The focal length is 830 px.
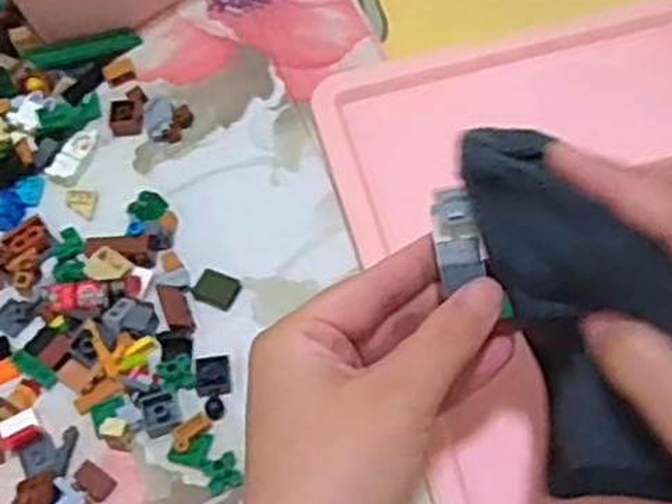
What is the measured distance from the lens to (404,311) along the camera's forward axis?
0.307 meters

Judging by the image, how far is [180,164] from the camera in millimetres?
441

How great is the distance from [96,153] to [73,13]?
0.272 ft

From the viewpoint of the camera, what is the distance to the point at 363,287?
0.294 m

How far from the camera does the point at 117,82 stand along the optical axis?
0.470m

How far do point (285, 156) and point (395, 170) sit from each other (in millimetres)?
59

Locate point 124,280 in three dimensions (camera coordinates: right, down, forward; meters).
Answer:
(-0.101, 0.014, 0.398)

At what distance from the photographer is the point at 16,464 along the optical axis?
1.209ft

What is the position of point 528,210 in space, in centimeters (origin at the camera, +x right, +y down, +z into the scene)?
(6.4, -1.3, 27.2)

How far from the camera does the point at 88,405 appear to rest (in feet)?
1.234

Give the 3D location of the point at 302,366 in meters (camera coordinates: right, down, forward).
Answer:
(-0.011, 0.038, 0.270)

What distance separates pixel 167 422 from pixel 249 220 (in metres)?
0.109

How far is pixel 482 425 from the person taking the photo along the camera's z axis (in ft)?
1.165

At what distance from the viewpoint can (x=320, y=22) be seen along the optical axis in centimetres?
47.2

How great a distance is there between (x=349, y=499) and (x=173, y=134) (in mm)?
258

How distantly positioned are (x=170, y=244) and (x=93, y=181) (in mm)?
63

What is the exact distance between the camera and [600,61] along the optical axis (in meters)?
0.440
